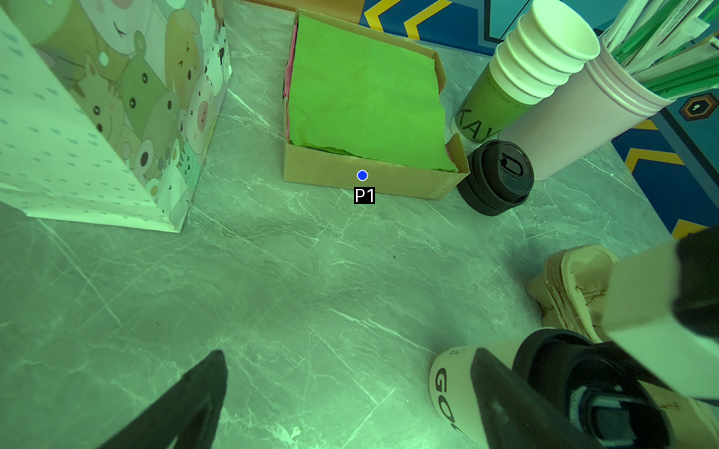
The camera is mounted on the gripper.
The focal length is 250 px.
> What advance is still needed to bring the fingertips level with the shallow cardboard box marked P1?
20.3 centimeters
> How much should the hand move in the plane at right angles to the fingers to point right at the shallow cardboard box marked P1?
right 1.1 centimeters / up 0.5 centimeters
